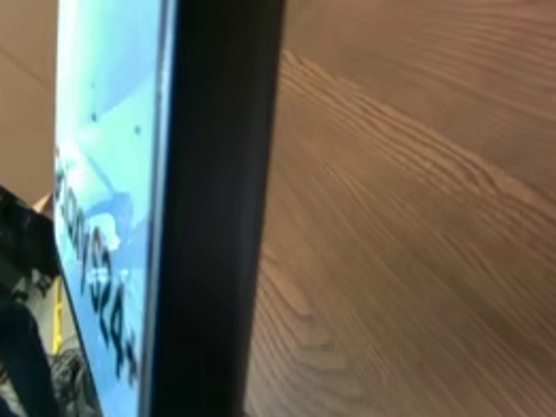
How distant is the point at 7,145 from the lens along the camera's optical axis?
87.8 cm

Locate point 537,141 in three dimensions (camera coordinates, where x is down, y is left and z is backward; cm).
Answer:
(-4.3, -16.1, -48.8)

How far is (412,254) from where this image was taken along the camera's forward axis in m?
0.51

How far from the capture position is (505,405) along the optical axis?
15.28 inches

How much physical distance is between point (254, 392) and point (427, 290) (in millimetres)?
154

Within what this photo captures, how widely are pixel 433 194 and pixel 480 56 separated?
134 mm

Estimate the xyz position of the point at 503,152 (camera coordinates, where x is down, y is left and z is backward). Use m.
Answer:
(-0.038, -0.145, -0.505)

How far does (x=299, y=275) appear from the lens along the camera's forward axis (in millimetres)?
586

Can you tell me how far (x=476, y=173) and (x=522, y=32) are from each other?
0.13m

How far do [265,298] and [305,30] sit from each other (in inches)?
15.99

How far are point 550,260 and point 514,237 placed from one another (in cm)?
3.2

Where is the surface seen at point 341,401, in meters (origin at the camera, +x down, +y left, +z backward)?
(0.126, -0.039, -0.470)

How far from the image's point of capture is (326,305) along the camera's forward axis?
0.54m

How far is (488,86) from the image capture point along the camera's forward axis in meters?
0.56

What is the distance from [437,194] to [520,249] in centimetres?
9.2

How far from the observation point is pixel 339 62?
2.485 feet

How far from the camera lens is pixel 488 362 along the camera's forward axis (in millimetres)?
412

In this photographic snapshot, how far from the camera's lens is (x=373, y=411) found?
1.462ft
